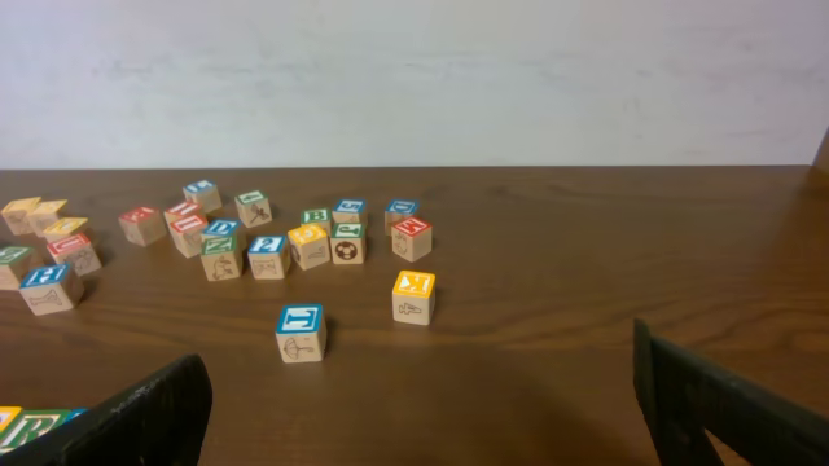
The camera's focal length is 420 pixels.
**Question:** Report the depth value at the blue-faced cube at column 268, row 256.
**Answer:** 380 mm or so.

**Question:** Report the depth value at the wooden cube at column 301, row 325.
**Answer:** 301 mm or so.

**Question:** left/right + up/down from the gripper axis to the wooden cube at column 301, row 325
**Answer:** The sideways and vertical offset from the gripper's axis to the wooden cube at column 301, row 325 is 79 mm to the left and 115 mm down.

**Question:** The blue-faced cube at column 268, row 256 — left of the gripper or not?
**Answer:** yep

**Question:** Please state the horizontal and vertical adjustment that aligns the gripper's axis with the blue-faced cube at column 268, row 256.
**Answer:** The gripper should go 130 mm to the left and 108 mm down.

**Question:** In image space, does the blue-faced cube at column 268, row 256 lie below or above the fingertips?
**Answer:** The blue-faced cube at column 268, row 256 appears above the fingertips in the frame.

